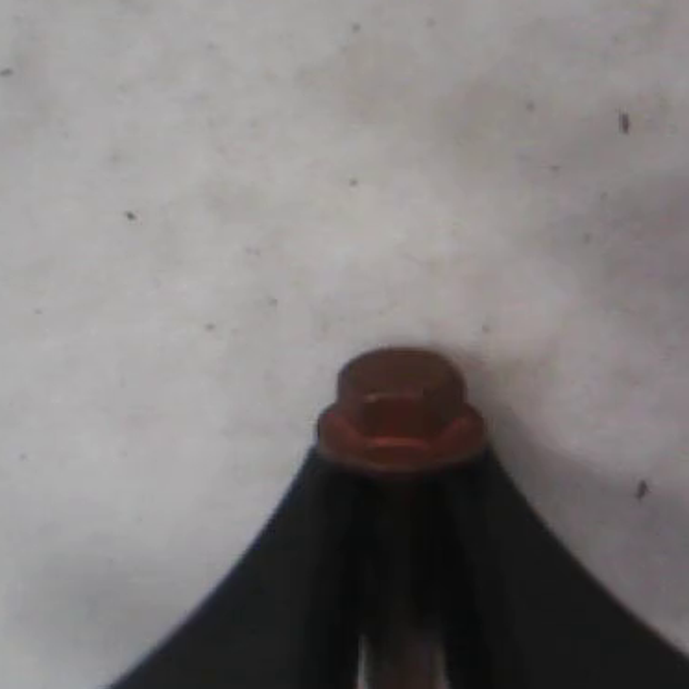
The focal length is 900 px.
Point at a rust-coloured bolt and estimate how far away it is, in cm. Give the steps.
Position in the image: (399, 418)
Opposite edges: (326, 410), (475, 410)
Span in pixels = 475 − 326 = 149 px
Real span ≈ 1.7 cm
Depth = focal length × real span / span in pixels = 900 × 1.7 / 149 = 10.3 cm
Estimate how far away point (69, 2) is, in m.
0.102
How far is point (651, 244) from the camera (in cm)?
10.1
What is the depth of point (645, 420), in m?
0.106
